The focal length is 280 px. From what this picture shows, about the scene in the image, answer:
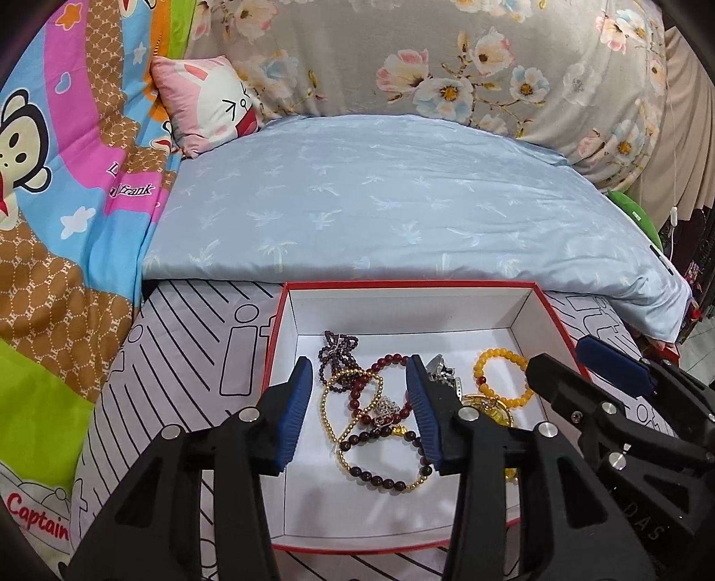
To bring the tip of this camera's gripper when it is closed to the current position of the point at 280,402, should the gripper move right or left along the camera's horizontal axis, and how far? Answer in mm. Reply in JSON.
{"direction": "left", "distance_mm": 26}

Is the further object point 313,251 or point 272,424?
point 313,251

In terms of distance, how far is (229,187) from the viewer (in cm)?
40.7

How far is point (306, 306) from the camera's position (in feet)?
0.736

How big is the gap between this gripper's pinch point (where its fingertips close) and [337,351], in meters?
0.096

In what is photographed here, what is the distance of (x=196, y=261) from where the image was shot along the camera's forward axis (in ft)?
0.887

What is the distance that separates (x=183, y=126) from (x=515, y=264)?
0.799 m

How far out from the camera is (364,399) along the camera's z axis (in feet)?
0.668

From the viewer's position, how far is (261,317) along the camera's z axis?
261 mm

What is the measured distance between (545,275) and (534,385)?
0.803 feet

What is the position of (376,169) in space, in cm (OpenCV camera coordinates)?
(3.4, -22.5, 47.8)

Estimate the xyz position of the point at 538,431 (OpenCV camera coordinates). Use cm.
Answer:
(5.4, 4.2, 6.0)

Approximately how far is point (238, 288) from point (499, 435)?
0.940 ft

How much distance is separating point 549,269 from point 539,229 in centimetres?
12.0

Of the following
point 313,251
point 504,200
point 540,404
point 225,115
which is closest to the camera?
point 540,404

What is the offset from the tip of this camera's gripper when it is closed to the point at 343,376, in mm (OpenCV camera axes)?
(-11, 34, 81)

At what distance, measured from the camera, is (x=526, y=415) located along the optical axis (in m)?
0.188

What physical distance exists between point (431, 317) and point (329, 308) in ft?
0.297

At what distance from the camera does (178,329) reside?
0.793 feet

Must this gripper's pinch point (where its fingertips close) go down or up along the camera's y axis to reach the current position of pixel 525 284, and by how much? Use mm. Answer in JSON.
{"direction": "up", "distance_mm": 40}

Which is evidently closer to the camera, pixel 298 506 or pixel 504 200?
pixel 298 506

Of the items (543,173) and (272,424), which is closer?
(272,424)

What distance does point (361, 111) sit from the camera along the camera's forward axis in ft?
2.736

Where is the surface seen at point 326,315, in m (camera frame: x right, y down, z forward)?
(-0.026, 0.021, 0.231)

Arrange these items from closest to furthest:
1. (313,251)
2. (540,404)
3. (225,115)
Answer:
(540,404), (313,251), (225,115)

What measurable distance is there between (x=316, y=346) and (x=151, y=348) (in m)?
0.176

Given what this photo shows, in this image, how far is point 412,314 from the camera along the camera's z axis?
23.5cm
